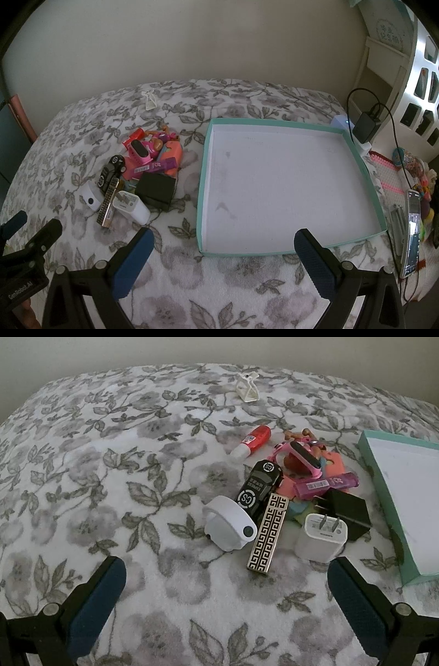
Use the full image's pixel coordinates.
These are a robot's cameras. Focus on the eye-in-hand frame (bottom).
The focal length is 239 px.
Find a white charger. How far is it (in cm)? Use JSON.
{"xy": [320, 538], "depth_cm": 19.6}
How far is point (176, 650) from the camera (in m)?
0.171
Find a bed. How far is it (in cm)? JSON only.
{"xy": [70, 495], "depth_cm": 28.3}
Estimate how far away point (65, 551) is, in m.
0.230
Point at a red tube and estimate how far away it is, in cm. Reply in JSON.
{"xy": [251, 440], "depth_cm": 31.3}
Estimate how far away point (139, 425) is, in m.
0.366
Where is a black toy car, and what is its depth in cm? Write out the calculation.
Pixel: (259, 485)
Endpoints: (244, 481), (270, 496)
Size in pixels = sqrt((270 - 244)**2 + (496 - 481)**2) = 30 px
Physical size ~ 3.0 cm
Depth = focal length * physical size / size in pixels = 239 * 3.0 / 30 = 23.9 cm
